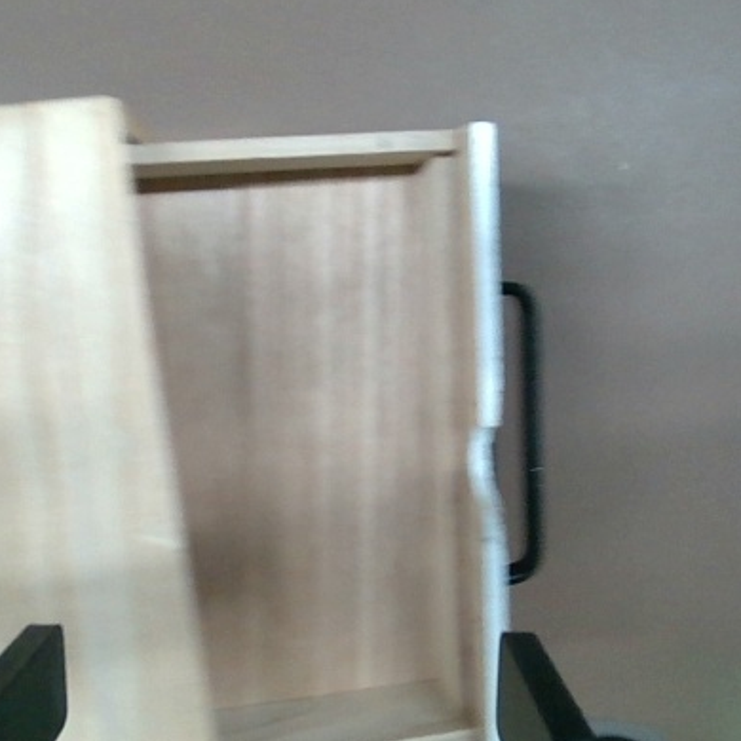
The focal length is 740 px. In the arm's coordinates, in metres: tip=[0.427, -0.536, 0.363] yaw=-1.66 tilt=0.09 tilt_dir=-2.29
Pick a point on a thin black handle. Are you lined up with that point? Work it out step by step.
Thin black handle: pixel (523, 567)
Spot straight below the gripper: (276, 434)
Offset right in the image ≈ 0.182 m
Offset up in the image ≈ -0.125 m
Image right, in the arm's axes = (cos(yaw), sin(yaw)) = (cos(-1.66), sin(-1.66)) = (-0.089, -0.996)
Image up, in the arm's axes = (-sin(yaw), cos(yaw)) = (0.996, -0.089)
Move = offset right · image right + offset up · image up = 0.182 · (-0.089, -0.996) + (-0.125) · (0.996, -0.089) = (-0.141, -0.170) m
Goal = tip + move = (0.427, -0.536) + (-0.141, -0.170) = (0.286, -0.706) m
Distance to move = √((-0.141)² + (-0.170)²) = 0.221 m
Lined up (within 0.02 m)? 0.221 ≥ 0.02, so no
